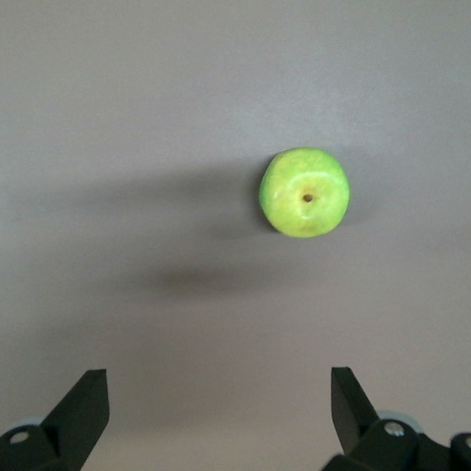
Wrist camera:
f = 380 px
Q: how wide would u say the small round bright green apple is
(Unit: mm) No need to be exact.
A: about 77 mm
Q: Compute the depth of the small round bright green apple in camera coordinates. (Unit: mm) No need to be exact.
A: about 319 mm
